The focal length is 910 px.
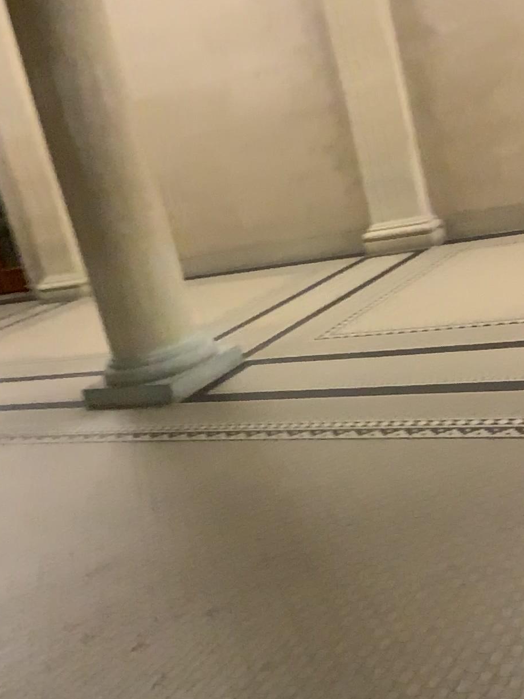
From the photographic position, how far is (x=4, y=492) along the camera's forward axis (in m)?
4.43

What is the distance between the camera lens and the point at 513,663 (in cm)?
220

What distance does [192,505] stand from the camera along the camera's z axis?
12.1ft

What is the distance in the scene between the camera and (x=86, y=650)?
9.17 feet

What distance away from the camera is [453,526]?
2965 millimetres

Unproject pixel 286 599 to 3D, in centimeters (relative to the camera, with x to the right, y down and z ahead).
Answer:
(8, 76, 278)

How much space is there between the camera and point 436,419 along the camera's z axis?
12.9 feet

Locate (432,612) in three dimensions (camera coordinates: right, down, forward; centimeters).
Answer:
(47, 72, 251)

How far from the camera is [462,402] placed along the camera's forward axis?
13.3 feet

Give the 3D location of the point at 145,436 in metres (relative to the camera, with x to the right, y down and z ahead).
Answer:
(-0.59, 0.44, 4.71)

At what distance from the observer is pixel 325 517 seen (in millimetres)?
3264

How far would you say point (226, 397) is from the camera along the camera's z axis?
496cm
